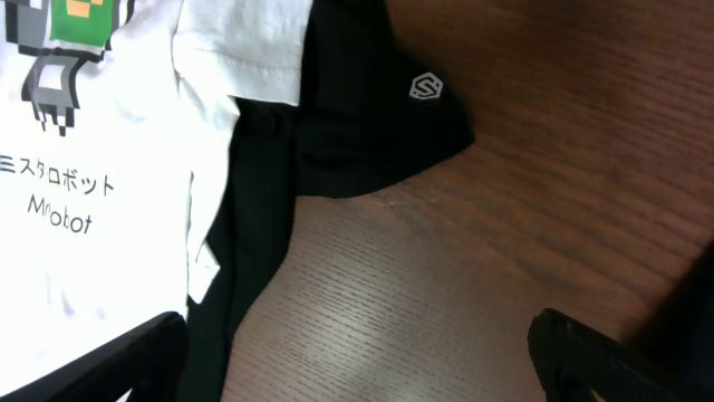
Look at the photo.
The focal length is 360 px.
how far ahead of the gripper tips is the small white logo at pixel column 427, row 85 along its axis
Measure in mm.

About 143 millimetres.

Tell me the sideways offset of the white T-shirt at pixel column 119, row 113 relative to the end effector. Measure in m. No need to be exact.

That's 0.14 metres left.

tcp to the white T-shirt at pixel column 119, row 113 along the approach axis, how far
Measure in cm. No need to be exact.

15 centimetres from the fingertips.

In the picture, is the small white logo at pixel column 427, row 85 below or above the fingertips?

In the picture, the small white logo at pixel column 427, row 85 is above the fingertips.

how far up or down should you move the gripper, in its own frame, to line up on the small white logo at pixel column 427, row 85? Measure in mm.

Shift 41 millimetres up.

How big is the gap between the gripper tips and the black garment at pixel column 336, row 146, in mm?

133 millimetres, roughly.

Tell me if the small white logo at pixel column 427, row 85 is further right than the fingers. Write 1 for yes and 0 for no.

1

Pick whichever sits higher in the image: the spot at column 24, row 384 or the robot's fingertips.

In the image, the robot's fingertips appear higher than the spot at column 24, row 384.

